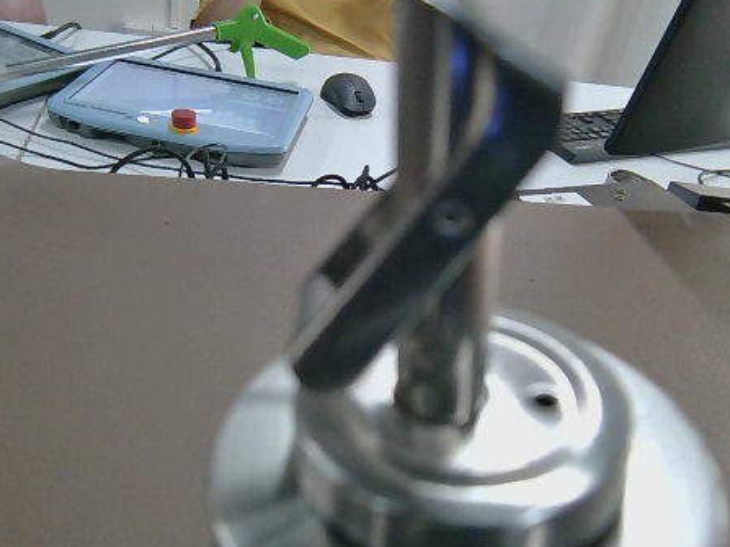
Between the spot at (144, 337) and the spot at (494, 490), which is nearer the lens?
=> Between the spot at (494, 490) and the spot at (144, 337), the one more in the foreground is the spot at (494, 490).
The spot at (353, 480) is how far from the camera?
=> Seen from the camera, the spot at (353, 480) lies at a depth of 0.13 m.
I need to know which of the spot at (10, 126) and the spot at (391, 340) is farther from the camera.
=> Seen from the camera, of the spot at (10, 126) and the spot at (391, 340) the further one is the spot at (10, 126).
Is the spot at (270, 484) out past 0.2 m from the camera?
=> no
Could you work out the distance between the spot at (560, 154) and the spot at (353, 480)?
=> Measured in 3D, the distance from the spot at (560, 154) to the spot at (353, 480) is 1.02 m.
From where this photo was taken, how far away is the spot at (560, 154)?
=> The estimated depth of the spot at (560, 154) from the camera is 1.10 m.
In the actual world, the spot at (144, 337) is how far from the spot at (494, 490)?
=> Between the spot at (144, 337) and the spot at (494, 490), the distance is 0.38 m.
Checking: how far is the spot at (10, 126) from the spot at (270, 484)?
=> The vector from the spot at (10, 126) to the spot at (270, 484) has a length of 0.88 m.
